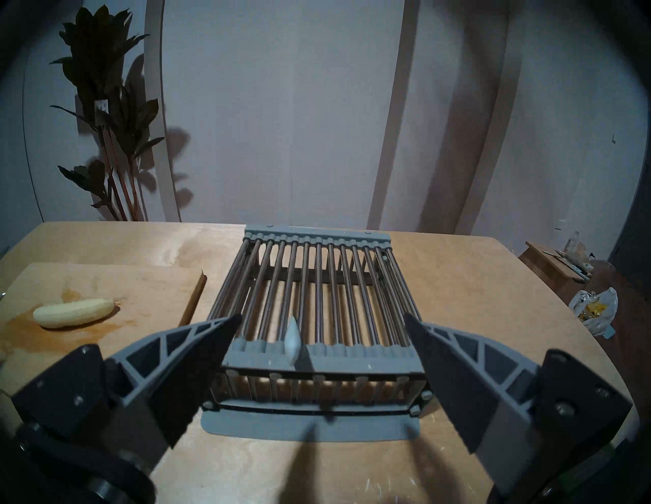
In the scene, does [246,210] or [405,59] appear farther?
[246,210]

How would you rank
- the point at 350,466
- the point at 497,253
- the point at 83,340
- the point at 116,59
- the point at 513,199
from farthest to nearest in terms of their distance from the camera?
the point at 513,199 > the point at 116,59 > the point at 497,253 > the point at 83,340 > the point at 350,466

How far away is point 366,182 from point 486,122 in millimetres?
978

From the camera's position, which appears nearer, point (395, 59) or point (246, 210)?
point (395, 59)

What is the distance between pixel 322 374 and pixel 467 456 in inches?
6.93

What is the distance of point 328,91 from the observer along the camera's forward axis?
1.210 metres

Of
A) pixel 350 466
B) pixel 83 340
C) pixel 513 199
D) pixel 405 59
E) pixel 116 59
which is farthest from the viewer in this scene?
pixel 513 199

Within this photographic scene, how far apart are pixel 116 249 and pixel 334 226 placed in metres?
1.306

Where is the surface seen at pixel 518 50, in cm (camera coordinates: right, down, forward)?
(120.7, -124.0, 113.9)

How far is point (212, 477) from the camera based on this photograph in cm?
17.1

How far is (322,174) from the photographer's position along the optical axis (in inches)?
56.73

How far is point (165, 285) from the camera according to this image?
13.24 inches

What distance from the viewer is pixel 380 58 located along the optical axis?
1.141 metres

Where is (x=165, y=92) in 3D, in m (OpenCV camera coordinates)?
(-0.923, -0.941, 1.271)

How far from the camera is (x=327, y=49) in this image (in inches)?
43.43

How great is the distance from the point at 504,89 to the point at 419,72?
1.942 ft

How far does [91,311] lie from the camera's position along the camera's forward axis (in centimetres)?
25.5

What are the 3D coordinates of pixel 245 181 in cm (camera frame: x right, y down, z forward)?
(-51.1, -46.7, 161.1)

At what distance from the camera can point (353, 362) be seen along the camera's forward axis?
0.608ft

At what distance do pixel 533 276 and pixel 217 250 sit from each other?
0.652 meters

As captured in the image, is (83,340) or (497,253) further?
(497,253)

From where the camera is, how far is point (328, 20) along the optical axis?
102.8 cm

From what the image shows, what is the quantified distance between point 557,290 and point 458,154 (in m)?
1.074
